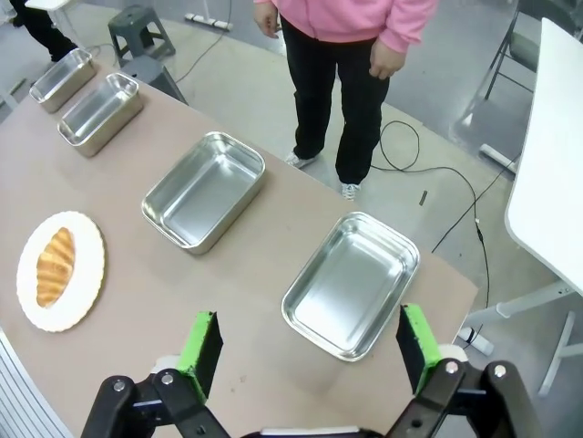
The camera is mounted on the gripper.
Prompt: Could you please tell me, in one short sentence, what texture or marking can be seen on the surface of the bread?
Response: The bread has ridged, layered bands across it.

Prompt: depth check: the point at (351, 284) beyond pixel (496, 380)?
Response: Yes

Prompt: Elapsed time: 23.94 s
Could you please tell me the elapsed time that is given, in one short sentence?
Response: The elapsed time is 23.94 s.

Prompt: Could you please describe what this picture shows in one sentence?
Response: Two gripper arms with green-edged tips reach over a brownish table holding several metal trays and a croissant on a white plate, while a person in a pink top stands on the far side.

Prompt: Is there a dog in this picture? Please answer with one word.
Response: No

